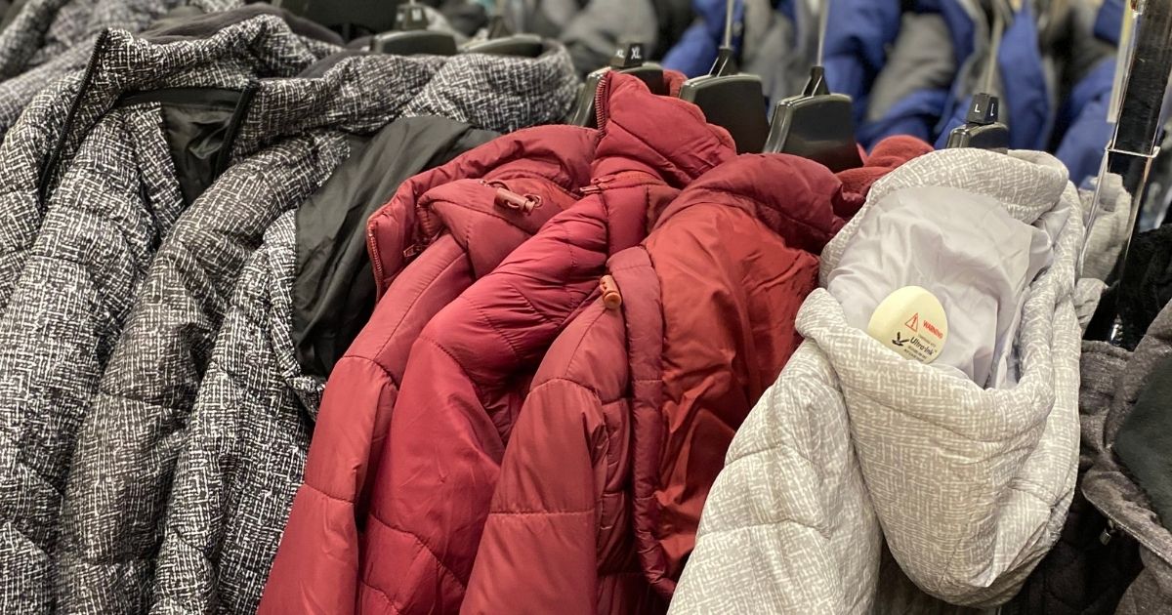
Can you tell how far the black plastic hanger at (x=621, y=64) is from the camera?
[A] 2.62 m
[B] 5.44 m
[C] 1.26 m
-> [C]
